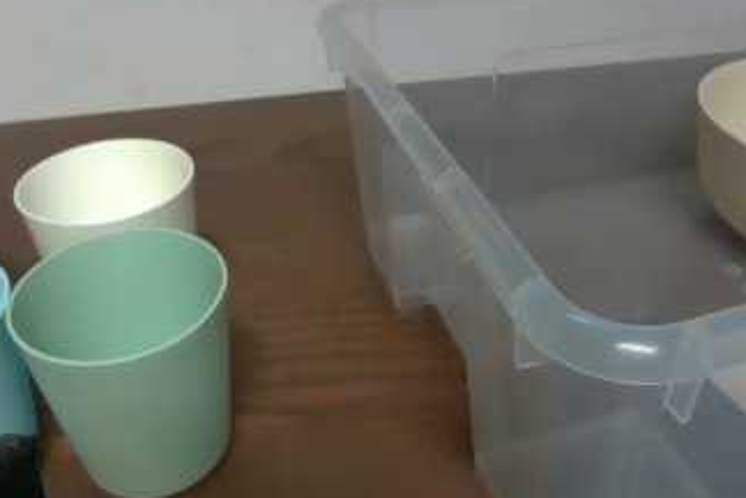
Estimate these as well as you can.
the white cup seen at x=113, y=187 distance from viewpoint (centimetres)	36.5
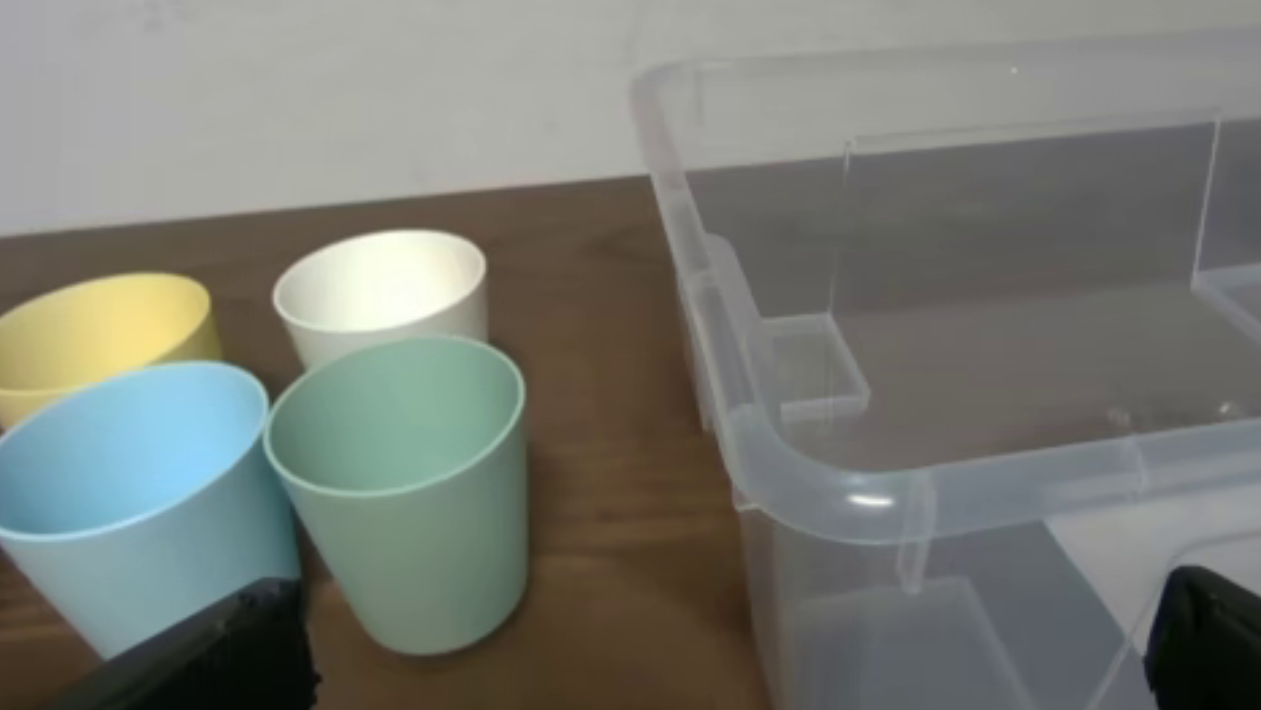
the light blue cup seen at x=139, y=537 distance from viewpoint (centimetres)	23.3
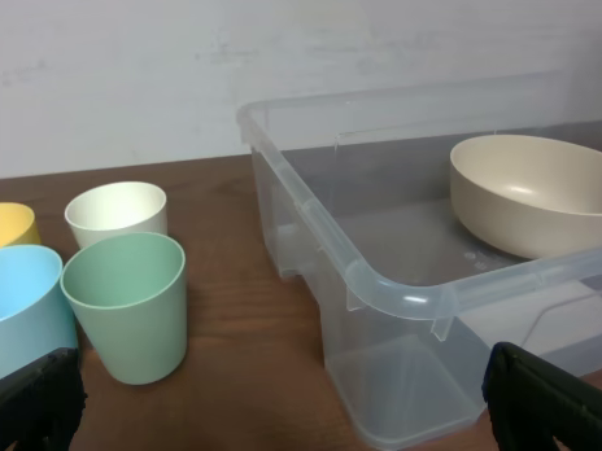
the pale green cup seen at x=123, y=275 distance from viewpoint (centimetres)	30.8
